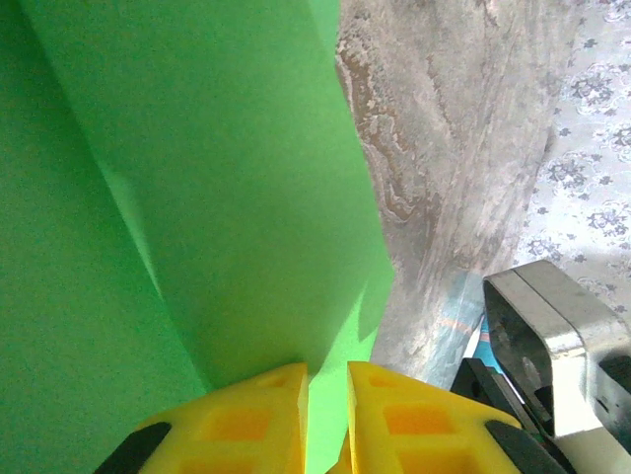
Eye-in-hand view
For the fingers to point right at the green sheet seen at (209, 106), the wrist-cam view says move up.
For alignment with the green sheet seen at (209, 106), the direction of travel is left.
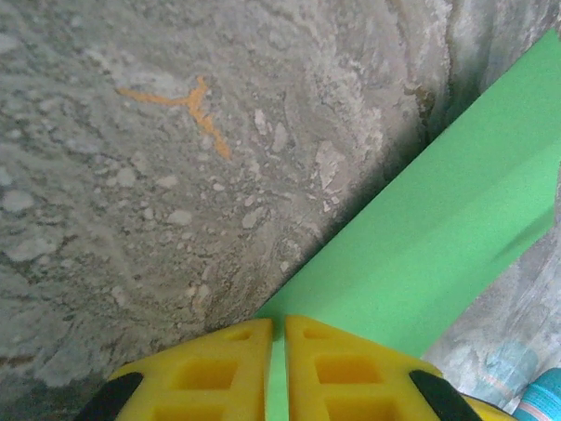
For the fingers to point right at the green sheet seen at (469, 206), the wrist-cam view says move up.
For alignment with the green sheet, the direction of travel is right.
